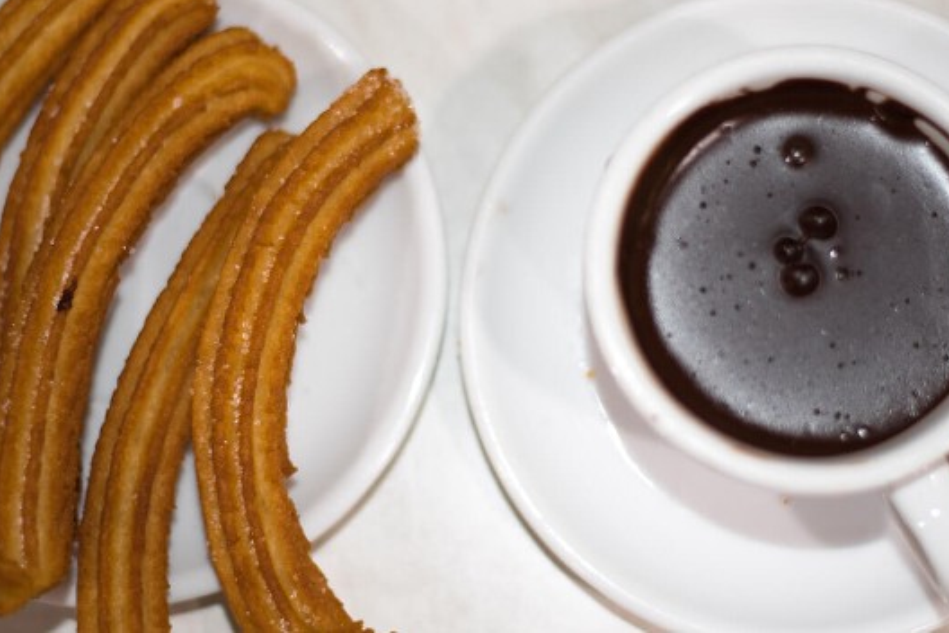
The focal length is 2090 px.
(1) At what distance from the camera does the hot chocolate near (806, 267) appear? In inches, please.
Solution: roughly 17.7 in
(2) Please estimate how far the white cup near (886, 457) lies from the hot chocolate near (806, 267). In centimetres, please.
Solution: roughly 4.6 cm
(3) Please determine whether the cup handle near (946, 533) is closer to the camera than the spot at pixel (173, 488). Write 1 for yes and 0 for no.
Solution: 1
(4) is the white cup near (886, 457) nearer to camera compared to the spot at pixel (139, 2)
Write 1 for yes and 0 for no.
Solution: 1
